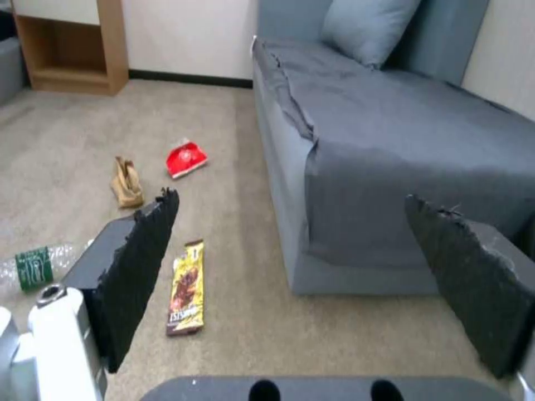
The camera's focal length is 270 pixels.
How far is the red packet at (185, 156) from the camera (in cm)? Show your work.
True size ≈ 14.4 cm
Endpoints: (167, 169), (199, 148)
Size in the image = sqrt((199 - 167)^2 + (169 - 148)^2) = 38 px
Distance = focal length * true size / size in the image = 270 * 14.4 / 38 = 102.3 cm
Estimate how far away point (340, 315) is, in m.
0.644
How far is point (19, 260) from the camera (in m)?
0.568
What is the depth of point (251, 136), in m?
1.326
